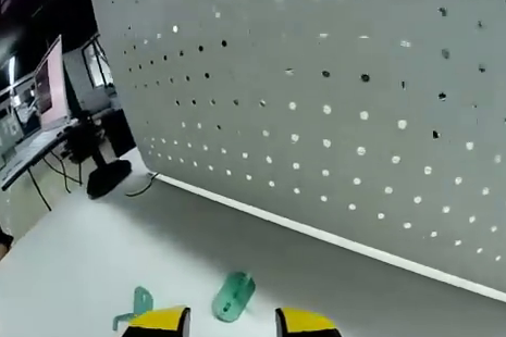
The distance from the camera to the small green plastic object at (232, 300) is 17.5 centimetres.
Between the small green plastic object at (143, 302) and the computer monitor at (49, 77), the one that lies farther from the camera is the computer monitor.
